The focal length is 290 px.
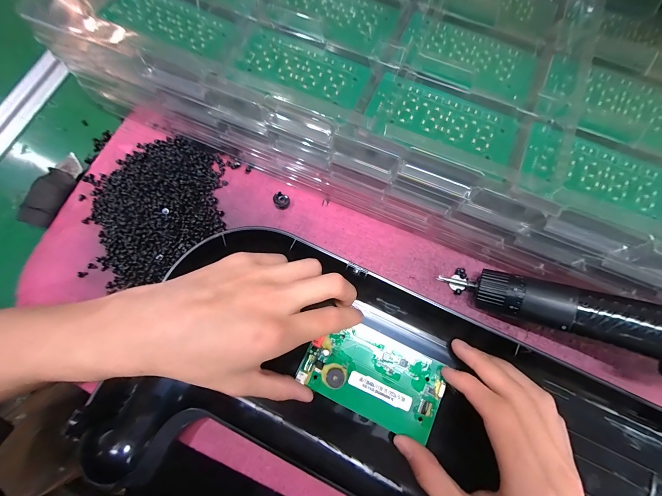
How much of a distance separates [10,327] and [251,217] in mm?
179

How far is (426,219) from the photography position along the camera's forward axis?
0.820ft

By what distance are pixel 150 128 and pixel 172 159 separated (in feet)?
0.19

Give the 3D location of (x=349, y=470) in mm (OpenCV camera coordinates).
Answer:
(14, 164, 215)

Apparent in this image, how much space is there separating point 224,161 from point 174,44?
0.312ft

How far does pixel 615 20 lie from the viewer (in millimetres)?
241

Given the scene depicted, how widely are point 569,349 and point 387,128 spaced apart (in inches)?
9.17

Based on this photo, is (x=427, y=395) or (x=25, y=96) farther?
(x=25, y=96)

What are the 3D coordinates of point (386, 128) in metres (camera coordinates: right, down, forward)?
(0.039, -0.085, 0.208)

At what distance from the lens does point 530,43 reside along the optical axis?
237 millimetres

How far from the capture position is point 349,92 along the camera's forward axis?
22.3 centimetres

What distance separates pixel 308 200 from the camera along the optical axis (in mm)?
274

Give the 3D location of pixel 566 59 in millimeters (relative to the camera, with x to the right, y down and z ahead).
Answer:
(186, -149, 229)

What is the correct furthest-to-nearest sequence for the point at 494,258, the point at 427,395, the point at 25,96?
the point at 25,96, the point at 494,258, the point at 427,395

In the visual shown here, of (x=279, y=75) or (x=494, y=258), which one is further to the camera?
(x=494, y=258)

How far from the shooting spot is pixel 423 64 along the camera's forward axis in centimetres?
22.9

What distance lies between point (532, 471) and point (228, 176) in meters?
0.31

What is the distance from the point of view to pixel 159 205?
0.838 ft

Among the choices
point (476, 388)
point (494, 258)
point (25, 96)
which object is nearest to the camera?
point (476, 388)

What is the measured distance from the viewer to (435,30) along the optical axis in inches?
9.38

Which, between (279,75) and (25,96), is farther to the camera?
(25,96)

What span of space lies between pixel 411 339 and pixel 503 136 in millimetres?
170

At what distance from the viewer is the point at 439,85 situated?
0.735 ft
